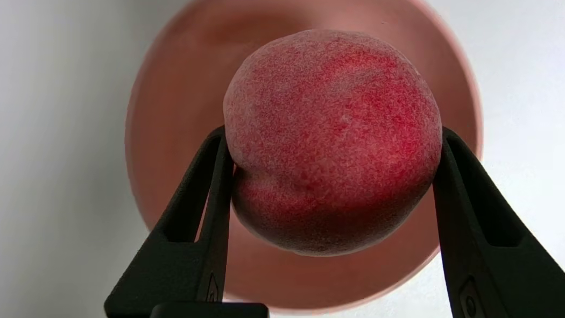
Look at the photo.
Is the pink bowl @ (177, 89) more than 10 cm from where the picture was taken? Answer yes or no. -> yes
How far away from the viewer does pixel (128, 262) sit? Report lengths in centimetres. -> about 22.5 cm
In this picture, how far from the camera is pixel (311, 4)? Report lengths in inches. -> about 7.0 in
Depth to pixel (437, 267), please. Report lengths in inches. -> about 9.6 in
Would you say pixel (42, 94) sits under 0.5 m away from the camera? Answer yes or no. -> yes
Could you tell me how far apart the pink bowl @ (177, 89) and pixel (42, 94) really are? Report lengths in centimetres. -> about 8.9 cm
